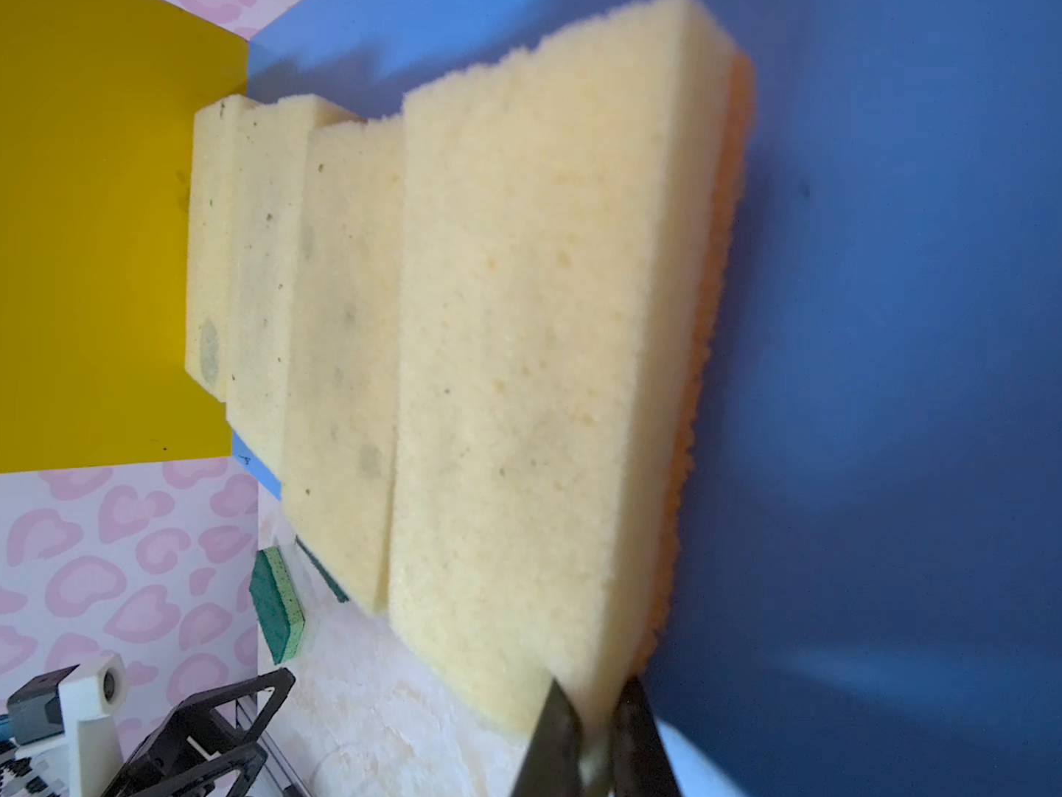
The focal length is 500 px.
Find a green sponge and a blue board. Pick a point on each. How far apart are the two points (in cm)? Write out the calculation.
Green sponge: pixel (270, 585), depth ≈ 60.2 cm
Blue board: pixel (983, 649), depth ≈ 6.4 cm
Gap across the image ≈ 47.3 cm
Depth gap = 60.2 - 6.4 = 53.8 cm
Total distance = sqrt(gap across the image^2 + depth gap^2) = sqrt(47.3^2 + 53.8^2) = 71.6 cm
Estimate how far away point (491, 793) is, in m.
0.37
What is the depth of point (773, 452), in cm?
8.1
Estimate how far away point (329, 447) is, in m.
0.14
